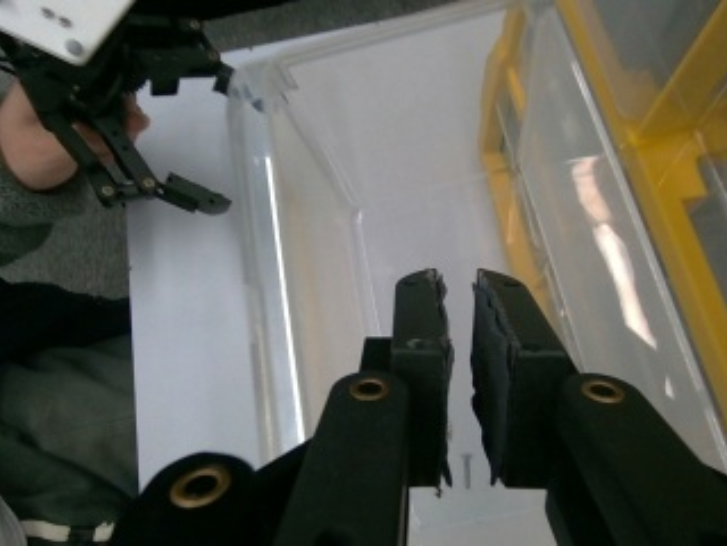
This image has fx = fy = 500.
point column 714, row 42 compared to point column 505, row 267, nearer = Point column 714, row 42.
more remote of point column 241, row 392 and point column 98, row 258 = Point column 98, row 258.
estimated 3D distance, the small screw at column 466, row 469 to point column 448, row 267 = 15.3 centimetres.
